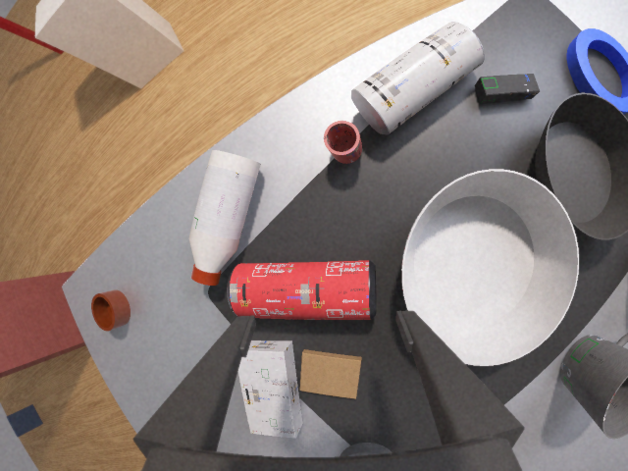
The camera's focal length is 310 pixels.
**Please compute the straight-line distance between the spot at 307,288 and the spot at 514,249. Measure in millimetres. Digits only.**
202

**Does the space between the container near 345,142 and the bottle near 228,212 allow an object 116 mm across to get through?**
No

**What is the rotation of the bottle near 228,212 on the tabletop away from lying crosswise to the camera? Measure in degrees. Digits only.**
73

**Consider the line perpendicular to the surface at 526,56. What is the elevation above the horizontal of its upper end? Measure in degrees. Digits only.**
90

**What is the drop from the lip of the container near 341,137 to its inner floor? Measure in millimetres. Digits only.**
37

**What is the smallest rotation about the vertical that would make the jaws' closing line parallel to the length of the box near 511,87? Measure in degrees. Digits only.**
8

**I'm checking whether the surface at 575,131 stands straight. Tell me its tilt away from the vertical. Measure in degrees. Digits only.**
90

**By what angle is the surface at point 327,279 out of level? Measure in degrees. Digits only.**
34

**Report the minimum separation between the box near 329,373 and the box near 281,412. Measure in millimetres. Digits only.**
5

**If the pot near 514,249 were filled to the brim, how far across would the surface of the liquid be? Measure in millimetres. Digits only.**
155

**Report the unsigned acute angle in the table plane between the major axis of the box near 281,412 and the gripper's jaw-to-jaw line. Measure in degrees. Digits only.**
87

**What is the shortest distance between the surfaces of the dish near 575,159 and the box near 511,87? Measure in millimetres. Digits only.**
28

